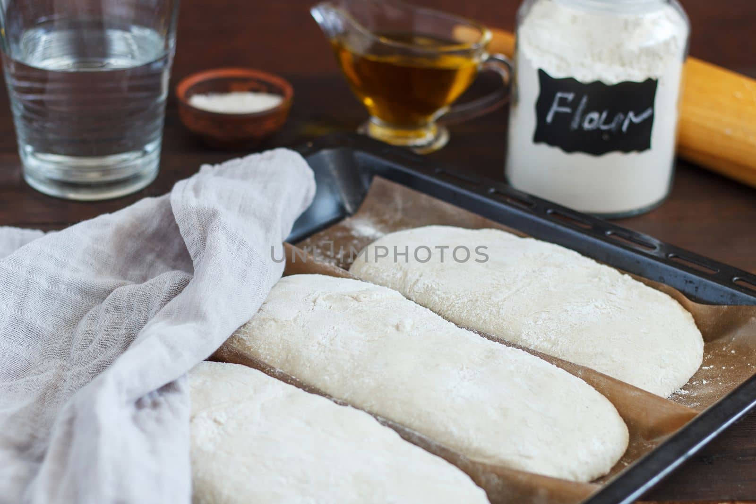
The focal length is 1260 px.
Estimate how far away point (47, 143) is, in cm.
79.5
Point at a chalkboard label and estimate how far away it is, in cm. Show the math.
Pixel: (595, 115)
Edge pixels: (536, 112), (652, 118)
Apparent size = sqrt((652 - 536)**2 + (118 - 112)**2) = 116 px
Actual size ~ 7.3 cm
Distance = focal length * actual size / apparent size = 1260 * 7.3 / 116 = 79.3 cm
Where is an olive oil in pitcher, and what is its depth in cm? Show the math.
Pixel: (405, 78)
Edge pixels: (342, 69), (470, 82)
Apparent size = sqrt((470 - 342)**2 + (82 - 69)**2) = 129 px
Actual size ~ 8.9 cm
Distance = focal length * actual size / apparent size = 1260 * 8.9 / 129 = 86.9 cm
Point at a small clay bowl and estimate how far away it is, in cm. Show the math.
Pixel: (234, 122)
Edge pixels: (179, 107), (289, 107)
Apparent size = 289 - 179 = 110 px
Actual size ~ 7.8 cm
Distance = focal length * actual size / apparent size = 1260 * 7.8 / 110 = 89.3 cm
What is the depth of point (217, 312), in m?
0.642
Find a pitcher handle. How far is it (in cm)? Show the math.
Pixel: (487, 99)
Edge pixels: (446, 124), (511, 63)
Apparent size = sqrt((511 - 446)**2 + (124 - 63)**2) = 89 px
Actual size ~ 6.7 cm
Distance = focal length * actual size / apparent size = 1260 * 6.7 / 89 = 94.9 cm
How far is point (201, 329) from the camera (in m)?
0.630
